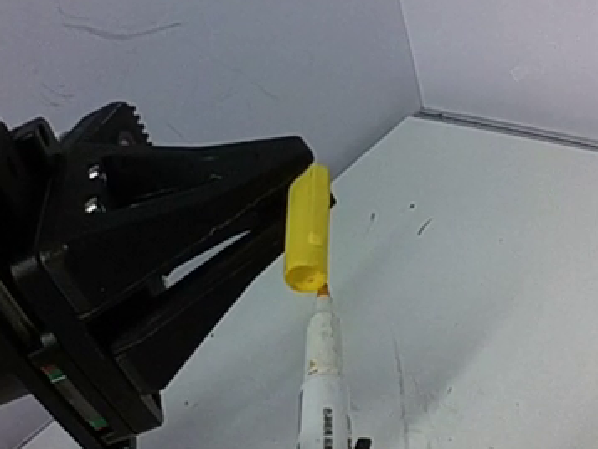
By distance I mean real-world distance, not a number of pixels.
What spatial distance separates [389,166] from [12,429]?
1.692ft

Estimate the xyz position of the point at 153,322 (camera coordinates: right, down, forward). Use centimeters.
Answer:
(-3.9, 2.7, 15.2)

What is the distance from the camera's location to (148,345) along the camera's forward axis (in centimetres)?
15.1

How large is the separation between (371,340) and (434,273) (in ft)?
0.303

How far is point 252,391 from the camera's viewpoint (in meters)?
0.480

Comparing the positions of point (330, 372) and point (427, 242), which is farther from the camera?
point (427, 242)

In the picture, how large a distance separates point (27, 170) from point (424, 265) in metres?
0.429

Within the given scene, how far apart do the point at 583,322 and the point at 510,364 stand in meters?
0.072

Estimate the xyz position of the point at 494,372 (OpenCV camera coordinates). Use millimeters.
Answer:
(149, 115, 417)

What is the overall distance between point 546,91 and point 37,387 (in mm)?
653

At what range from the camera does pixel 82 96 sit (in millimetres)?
487

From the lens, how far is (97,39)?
18.88 inches

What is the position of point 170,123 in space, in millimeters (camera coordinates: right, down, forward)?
(-128, -99, 556)

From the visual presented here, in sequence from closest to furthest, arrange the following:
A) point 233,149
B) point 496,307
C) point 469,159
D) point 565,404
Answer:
point 233,149
point 565,404
point 496,307
point 469,159

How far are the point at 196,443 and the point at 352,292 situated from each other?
0.656 ft

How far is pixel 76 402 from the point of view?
15.2 centimetres

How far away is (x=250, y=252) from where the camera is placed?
6.42 inches

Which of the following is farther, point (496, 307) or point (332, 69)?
point (332, 69)

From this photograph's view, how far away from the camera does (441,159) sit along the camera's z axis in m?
0.668

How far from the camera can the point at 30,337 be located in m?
0.141

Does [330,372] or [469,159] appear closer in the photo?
[330,372]

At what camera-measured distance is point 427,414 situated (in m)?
0.408

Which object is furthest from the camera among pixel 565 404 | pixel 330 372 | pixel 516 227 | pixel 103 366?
pixel 516 227
